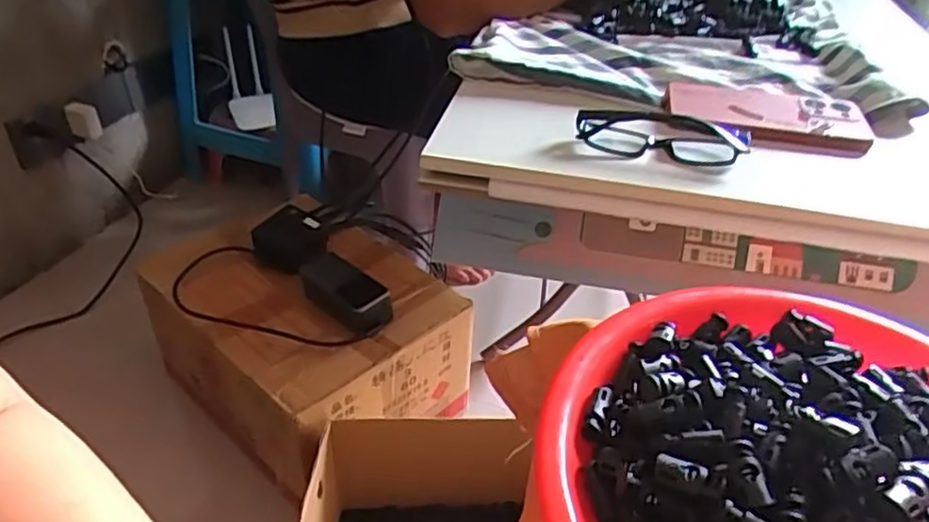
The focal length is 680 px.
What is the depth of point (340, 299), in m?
0.833
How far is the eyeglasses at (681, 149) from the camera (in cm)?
55.7
